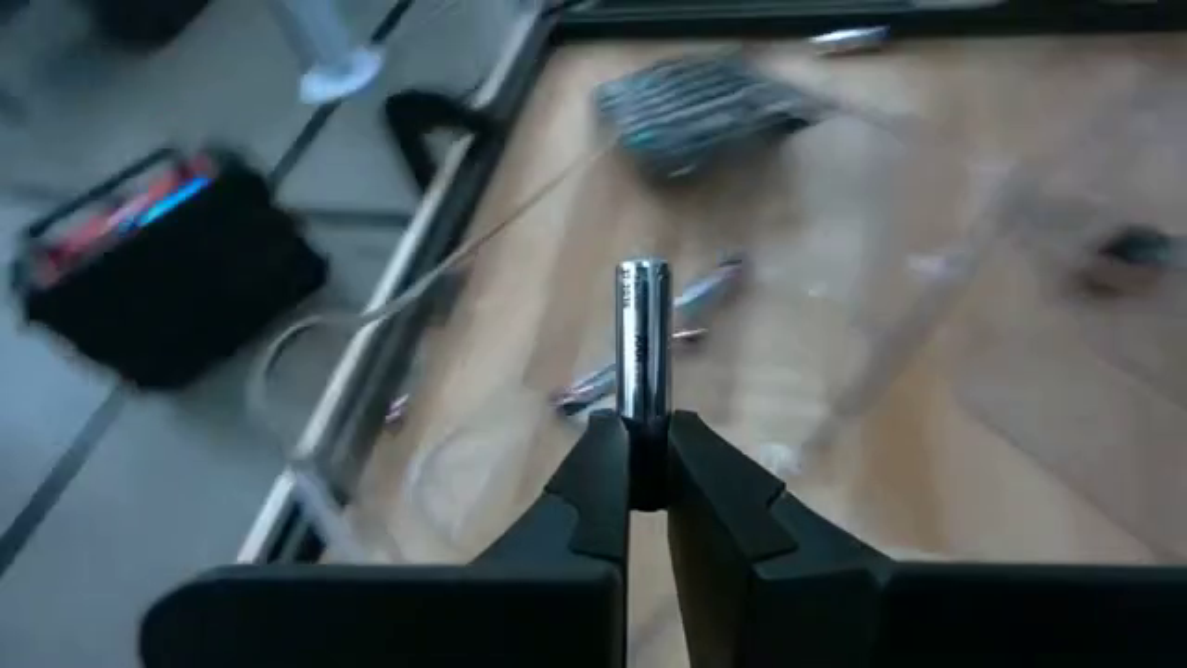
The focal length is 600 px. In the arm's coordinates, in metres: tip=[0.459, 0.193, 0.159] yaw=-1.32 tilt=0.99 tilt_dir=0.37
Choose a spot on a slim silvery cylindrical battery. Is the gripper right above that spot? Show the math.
Slim silvery cylindrical battery: at (640, 359)
Where the gripper would land: (653, 444)
Error right in the picture ≈ 0.001 m
Error up in the picture ≈ 0.006 m
Picture right, in the arm's axes = (cos(yaw), sin(yaw)) = (cos(-1.32), sin(-1.32)) = (0.248, -0.969)
Picture up, in the arm's axes = (-sin(yaw), cos(yaw)) = (0.969, 0.248)
Move = error right · picture right + error up · picture up = 0.001 · (0.248, -0.969) + 0.006 · (0.969, 0.248) = (0.006, 0.001) m
Goal = tip + move = (0.459, 0.193) + (0.006, 0.001) = (0.465, 0.194) m
Distance to move = √(0.006² + 0.001²) = 0.006 m
Lined up (within 0.02 m)? 0.006 < 0.02, so yes
